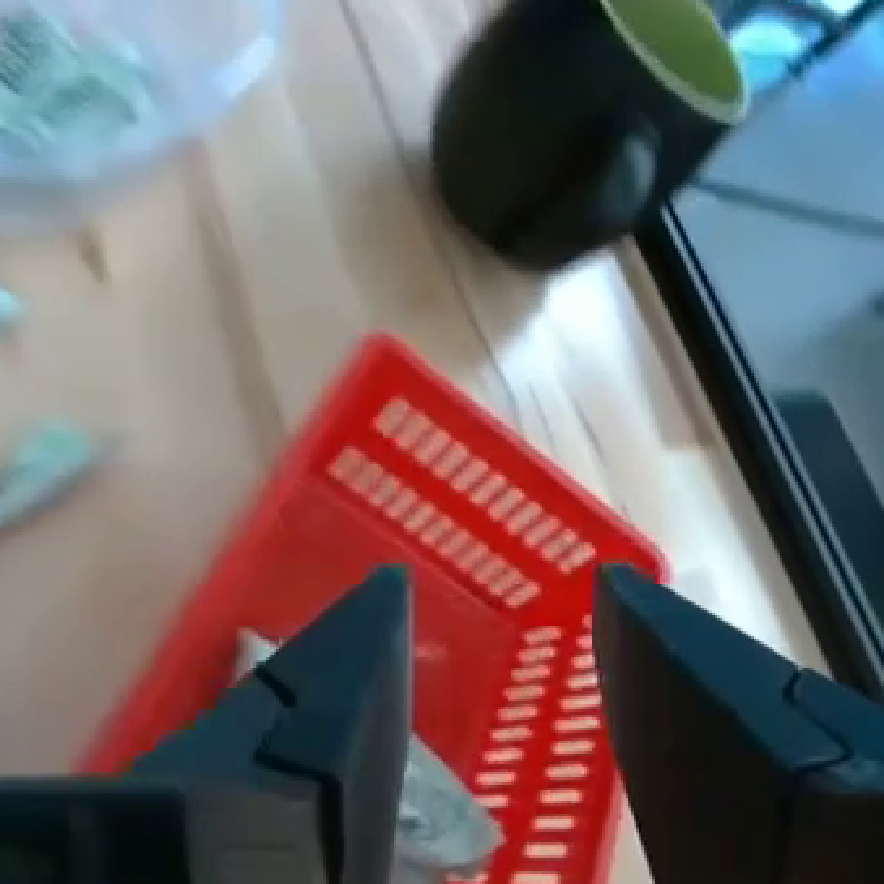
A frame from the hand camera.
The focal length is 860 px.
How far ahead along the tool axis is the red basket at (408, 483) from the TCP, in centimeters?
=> 14.0 cm
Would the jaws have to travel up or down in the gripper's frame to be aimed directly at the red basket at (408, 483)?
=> down
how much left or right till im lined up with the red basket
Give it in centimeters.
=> 2.1 cm to the left
